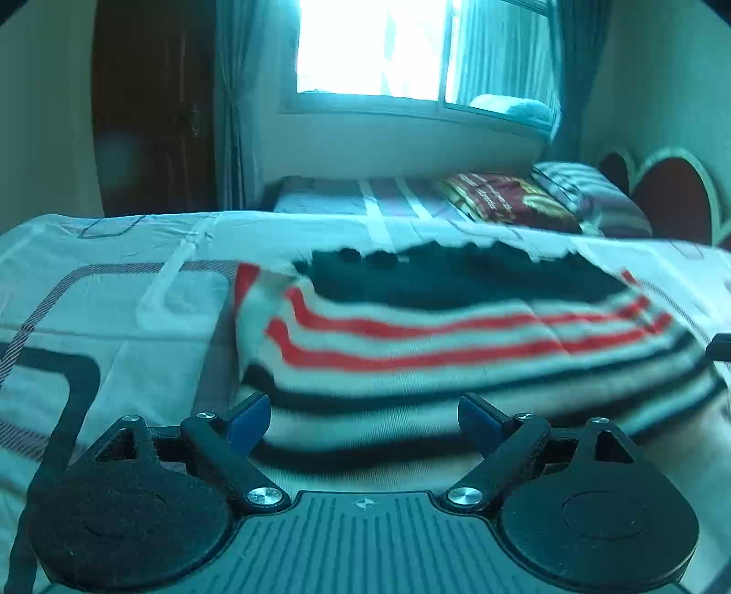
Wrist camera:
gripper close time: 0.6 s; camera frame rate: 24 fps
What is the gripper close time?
0.6 s
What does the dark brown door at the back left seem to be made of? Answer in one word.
wood
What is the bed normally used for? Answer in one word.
sleeping
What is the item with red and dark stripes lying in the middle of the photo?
a striped knitted garment
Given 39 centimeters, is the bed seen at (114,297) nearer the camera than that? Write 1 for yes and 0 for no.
1
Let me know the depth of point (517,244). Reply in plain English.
That's 41 centimeters.
